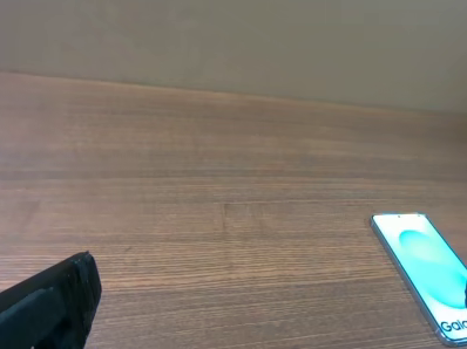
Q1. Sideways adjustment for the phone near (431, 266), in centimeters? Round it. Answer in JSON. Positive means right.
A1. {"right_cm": 13}

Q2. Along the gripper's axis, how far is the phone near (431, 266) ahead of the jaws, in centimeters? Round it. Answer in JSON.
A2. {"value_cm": 20}

